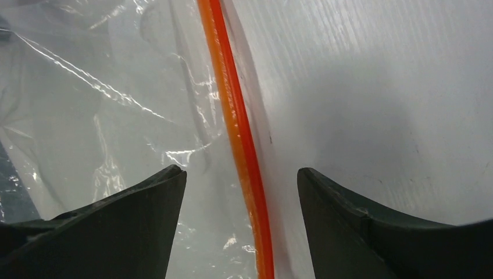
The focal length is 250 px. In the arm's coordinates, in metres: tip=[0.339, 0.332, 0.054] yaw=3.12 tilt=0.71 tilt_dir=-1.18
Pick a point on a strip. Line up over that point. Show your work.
Strip: pixel (218, 28)
Going straight down, the gripper lands at: (254, 154)
Gap right in the picture ≈ -0.026 m
Gap up in the picture ≈ 0.084 m
Picture right, in the arm's axes = (cos(yaw), sin(yaw)) = (cos(3.12), sin(3.12)) = (-1.000, 0.022)
Picture up, in the arm's axes = (-sin(yaw), cos(yaw)) = (-0.022, -1.000)
Move = gap right × picture right + gap up × picture up = -0.026 × (-1.000, 0.022) + 0.084 × (-0.022, -1.000) = (0.024, -0.085) m
Goal = tip + move = (0.339, 0.332) + (0.024, -0.085) = (0.363, 0.247) m
Length of the move = √(0.024² + (-0.085)²) = 0.088 m
Lined up before the move (within 0.02 m)? 0.088 ≥ 0.02, so no
